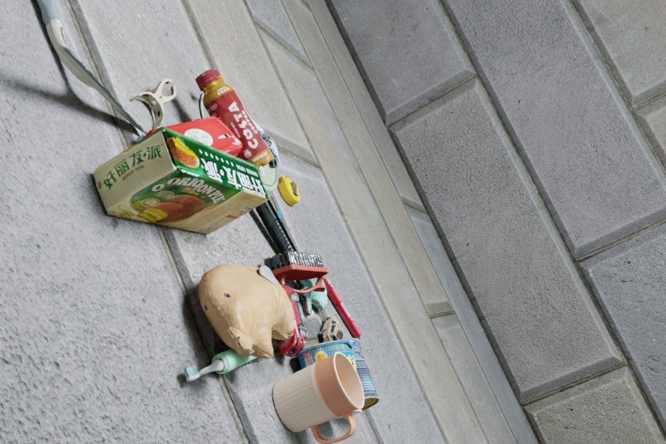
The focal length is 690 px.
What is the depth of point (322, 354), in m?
1.025
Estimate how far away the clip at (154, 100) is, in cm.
104.8
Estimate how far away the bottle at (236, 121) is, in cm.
112.7
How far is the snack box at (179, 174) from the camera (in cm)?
90.3
